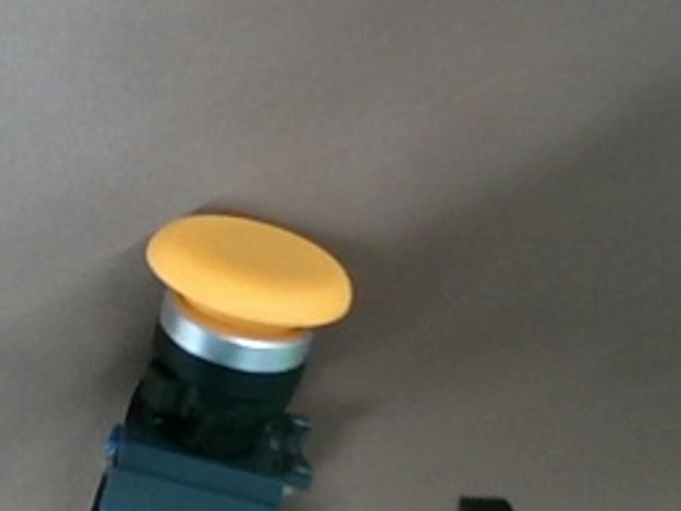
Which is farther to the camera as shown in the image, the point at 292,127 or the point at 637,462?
the point at 637,462

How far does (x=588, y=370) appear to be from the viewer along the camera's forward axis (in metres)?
0.222

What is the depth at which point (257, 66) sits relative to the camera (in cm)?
20.0

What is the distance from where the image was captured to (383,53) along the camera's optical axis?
0.200 metres

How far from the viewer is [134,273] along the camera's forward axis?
21.0 cm

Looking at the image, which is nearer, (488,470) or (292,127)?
(292,127)

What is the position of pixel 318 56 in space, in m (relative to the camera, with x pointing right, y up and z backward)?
(-0.005, 0.040, -0.200)

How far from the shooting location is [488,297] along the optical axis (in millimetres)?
216

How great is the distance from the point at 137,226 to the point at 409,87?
0.062 meters

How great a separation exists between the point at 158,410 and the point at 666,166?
0.112 m

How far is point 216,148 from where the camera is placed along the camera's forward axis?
0.204 m

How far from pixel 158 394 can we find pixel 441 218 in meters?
0.067

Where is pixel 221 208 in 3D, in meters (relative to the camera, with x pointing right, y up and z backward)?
(-0.025, 0.010, -0.207)

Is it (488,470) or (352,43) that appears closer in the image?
(352,43)

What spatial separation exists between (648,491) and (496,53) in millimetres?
100

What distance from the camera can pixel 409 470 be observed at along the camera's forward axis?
22.6 centimetres

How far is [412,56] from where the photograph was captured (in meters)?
0.201

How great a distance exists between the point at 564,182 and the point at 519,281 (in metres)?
0.022

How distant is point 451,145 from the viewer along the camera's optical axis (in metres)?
0.207

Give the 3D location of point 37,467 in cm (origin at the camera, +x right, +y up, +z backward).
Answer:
(-6.6, -4.6, -22.1)

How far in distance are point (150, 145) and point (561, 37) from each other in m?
0.085
